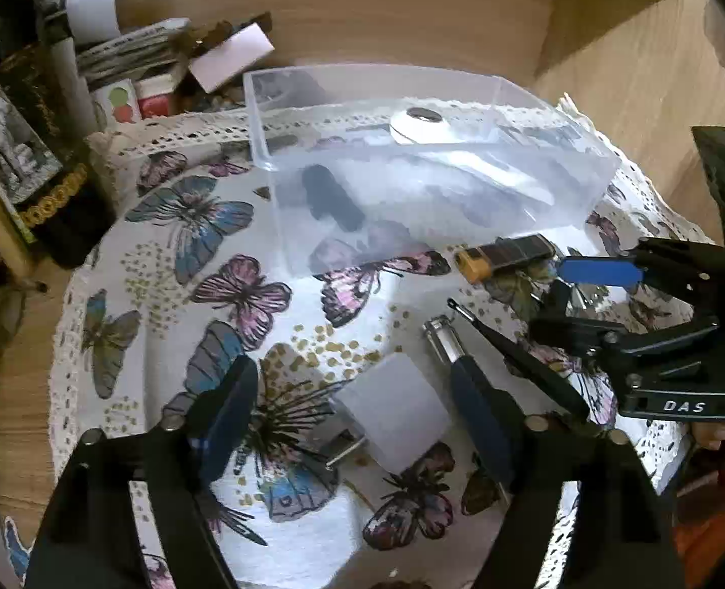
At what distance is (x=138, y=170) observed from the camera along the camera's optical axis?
18.8 centimetres

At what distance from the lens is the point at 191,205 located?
0.18 metres

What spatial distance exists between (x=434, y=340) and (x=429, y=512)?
0.08 m

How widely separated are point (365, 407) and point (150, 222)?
18.0 centimetres

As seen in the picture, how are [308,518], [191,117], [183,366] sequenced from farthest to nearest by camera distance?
[191,117]
[183,366]
[308,518]

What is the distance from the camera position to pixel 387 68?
0.21 metres

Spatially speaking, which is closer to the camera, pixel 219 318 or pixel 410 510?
pixel 410 510

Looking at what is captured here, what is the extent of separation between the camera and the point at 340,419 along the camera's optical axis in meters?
0.12

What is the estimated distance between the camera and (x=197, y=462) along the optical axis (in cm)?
6.2

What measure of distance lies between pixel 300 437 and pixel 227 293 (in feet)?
0.27

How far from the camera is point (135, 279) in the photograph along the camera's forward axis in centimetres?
14.9

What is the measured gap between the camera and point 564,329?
130 millimetres

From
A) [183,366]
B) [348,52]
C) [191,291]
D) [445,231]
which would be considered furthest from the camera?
[348,52]

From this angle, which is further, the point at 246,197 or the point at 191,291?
the point at 246,197

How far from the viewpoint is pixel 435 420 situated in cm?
9.9

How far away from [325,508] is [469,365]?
78 mm

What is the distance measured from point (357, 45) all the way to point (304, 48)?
64 millimetres

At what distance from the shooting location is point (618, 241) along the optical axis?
22.1cm

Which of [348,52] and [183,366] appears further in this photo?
[348,52]

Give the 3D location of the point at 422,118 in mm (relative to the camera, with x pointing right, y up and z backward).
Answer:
(50, 141, -219)

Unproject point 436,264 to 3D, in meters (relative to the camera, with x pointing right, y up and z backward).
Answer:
(0.044, 0.017, -0.178)

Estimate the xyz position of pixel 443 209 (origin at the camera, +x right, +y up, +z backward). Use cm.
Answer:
(4.3, 4.4, -15.4)

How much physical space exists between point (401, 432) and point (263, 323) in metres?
0.08
